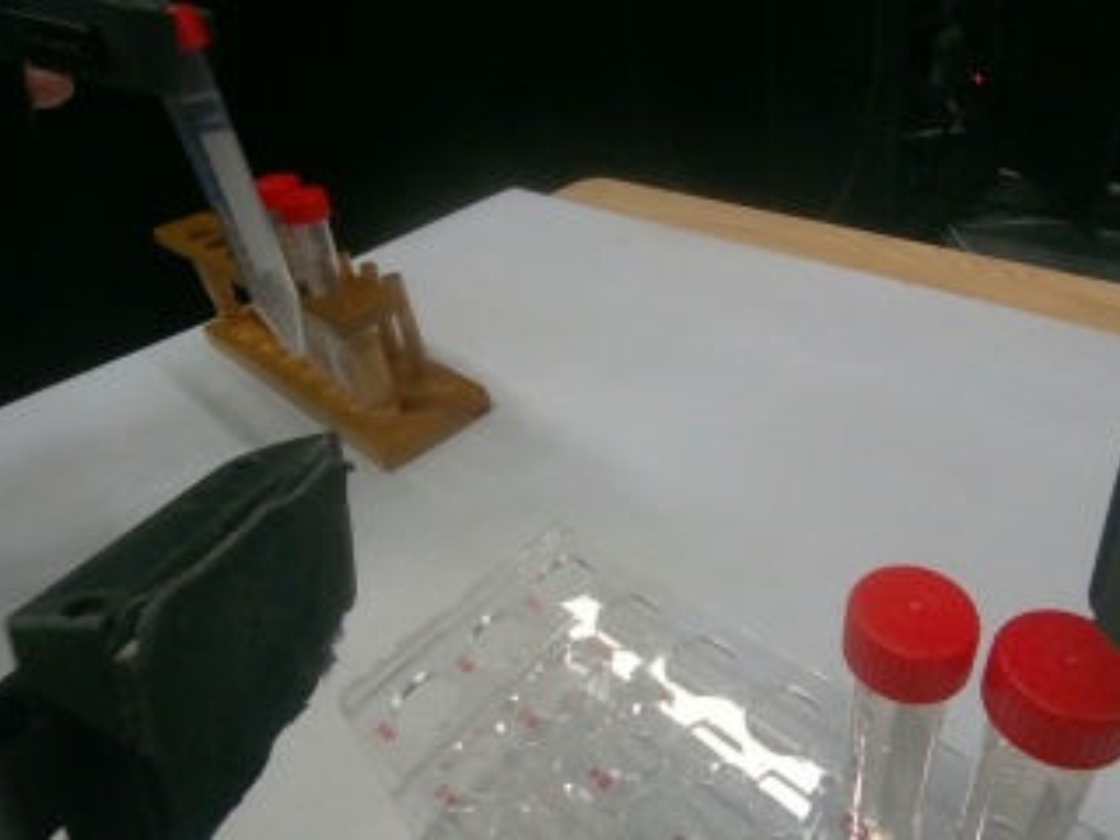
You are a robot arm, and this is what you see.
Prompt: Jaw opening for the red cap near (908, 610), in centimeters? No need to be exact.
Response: 2 centimeters.

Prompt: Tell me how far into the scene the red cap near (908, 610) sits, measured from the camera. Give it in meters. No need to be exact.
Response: 0.12 meters.

